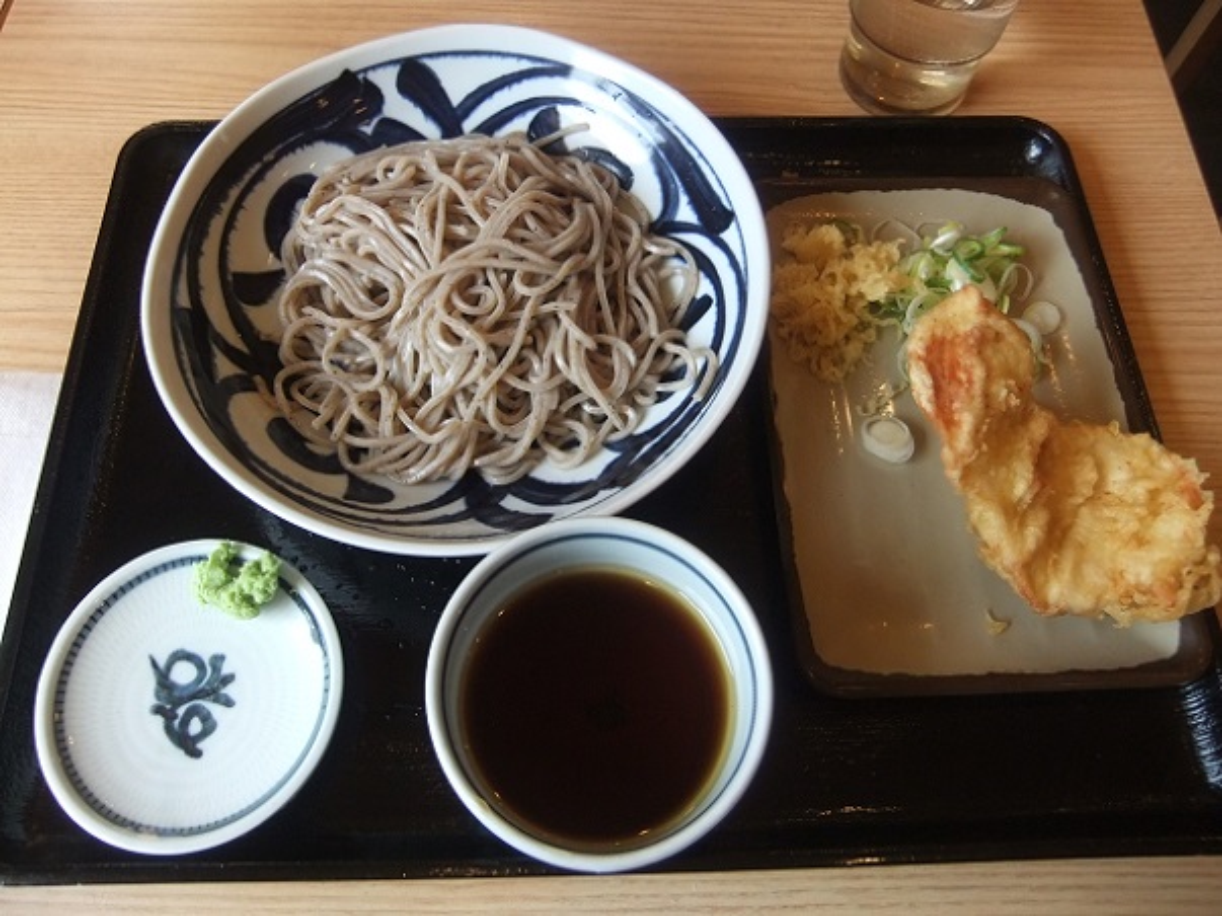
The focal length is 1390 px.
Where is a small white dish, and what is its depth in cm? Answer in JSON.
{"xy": [185, 704], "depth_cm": 42.7}
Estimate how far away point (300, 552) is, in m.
0.47
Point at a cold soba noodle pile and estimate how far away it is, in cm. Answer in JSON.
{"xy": [479, 313], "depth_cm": 48.6}
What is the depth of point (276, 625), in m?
0.44
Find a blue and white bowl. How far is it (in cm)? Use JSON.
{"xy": [410, 106], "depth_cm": 51.7}
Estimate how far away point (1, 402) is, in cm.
49.7
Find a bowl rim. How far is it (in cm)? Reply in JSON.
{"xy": [384, 53], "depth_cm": 50.2}
